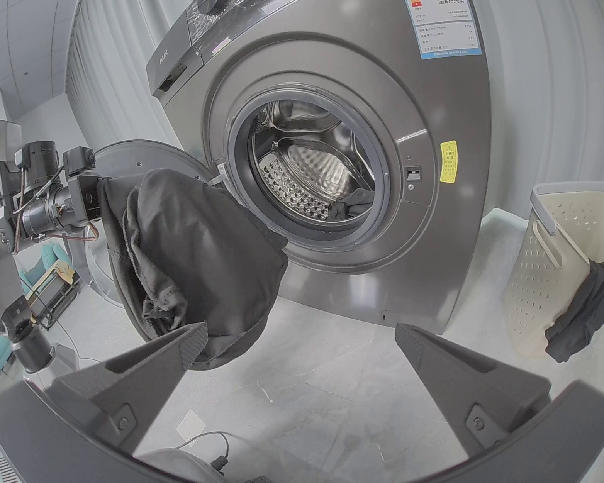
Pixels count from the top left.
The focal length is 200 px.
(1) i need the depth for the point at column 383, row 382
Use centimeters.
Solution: 43.8 centimeters
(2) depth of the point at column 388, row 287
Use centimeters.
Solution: 41.4 centimeters
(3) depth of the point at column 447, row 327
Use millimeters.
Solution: 472 millimeters
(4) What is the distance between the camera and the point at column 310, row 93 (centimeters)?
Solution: 22.6 centimeters
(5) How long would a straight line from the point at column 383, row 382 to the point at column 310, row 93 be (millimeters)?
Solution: 629 millimeters
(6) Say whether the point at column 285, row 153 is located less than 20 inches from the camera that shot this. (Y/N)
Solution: N
